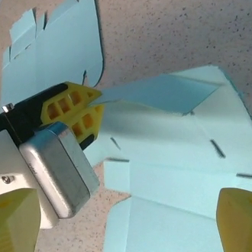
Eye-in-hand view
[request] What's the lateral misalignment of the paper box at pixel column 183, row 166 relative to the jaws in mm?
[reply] 57 millimetres right
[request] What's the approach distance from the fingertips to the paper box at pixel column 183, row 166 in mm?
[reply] Roughly 164 millimetres
